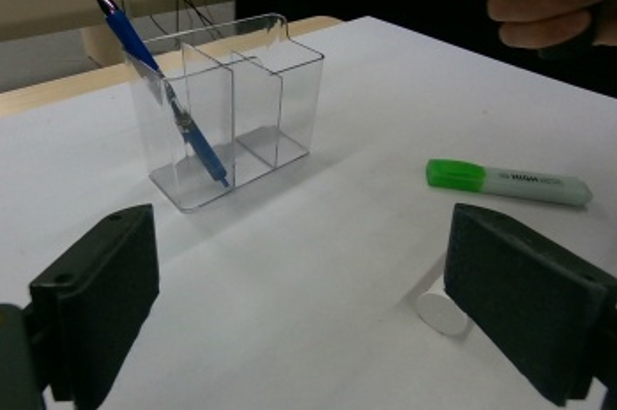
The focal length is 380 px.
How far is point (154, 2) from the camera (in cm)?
178.4
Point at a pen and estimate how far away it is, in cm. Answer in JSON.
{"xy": [204, 152], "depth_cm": 24.9}
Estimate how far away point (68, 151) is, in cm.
32.0
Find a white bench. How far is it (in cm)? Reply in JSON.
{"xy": [4, 205], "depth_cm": 26.8}
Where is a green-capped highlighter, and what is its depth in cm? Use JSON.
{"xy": [508, 181], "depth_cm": 29.4}
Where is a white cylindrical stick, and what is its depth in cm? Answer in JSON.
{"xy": [439, 306], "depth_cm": 20.4}
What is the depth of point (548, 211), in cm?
29.5
